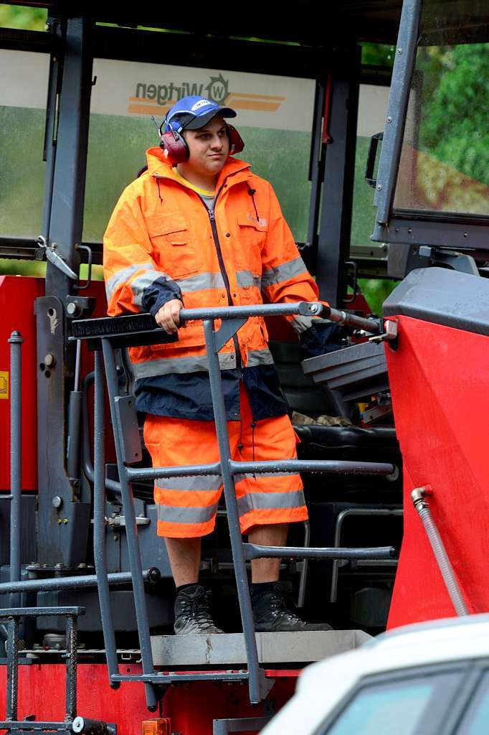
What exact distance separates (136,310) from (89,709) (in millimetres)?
1345

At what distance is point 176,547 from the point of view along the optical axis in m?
8.89

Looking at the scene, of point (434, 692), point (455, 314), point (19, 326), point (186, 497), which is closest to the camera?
point (434, 692)

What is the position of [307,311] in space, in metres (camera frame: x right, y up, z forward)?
(0.17, 0.15, 7.41)

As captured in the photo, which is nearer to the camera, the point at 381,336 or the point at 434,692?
the point at 434,692

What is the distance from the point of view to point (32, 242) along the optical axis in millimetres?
10648

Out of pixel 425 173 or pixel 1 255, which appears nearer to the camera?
pixel 425 173

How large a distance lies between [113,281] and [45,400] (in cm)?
136

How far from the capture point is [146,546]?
930 cm

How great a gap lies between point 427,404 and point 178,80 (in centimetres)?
438

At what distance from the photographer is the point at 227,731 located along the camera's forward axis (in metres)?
8.02

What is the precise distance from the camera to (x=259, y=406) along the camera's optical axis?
9.16 metres

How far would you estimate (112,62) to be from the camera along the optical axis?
10.8m

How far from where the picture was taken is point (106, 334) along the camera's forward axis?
27.4 ft

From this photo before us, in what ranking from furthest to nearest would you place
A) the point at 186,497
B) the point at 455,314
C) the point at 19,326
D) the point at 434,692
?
the point at 19,326
the point at 186,497
the point at 455,314
the point at 434,692

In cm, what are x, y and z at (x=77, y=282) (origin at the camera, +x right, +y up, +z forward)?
(-64, 33, 1035)

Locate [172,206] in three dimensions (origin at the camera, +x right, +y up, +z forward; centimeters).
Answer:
(-25, 55, 927)

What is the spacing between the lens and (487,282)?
691 cm

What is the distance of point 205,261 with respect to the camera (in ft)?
30.1

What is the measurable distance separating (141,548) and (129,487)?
1055 millimetres

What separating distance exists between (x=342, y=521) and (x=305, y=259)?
2009 millimetres

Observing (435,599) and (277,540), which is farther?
(277,540)

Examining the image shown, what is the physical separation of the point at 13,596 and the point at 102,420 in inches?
51.4
